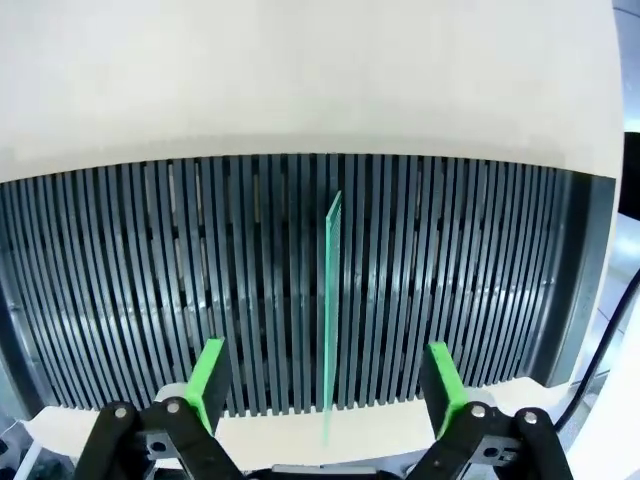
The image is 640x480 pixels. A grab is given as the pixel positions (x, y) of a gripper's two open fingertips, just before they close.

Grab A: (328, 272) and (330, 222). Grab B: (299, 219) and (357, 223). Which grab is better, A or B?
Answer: B

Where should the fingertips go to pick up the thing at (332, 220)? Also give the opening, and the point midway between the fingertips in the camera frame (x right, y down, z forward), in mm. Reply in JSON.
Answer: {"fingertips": [[303, 245], [353, 246]], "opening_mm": 29, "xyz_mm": [5, -1, 203]}

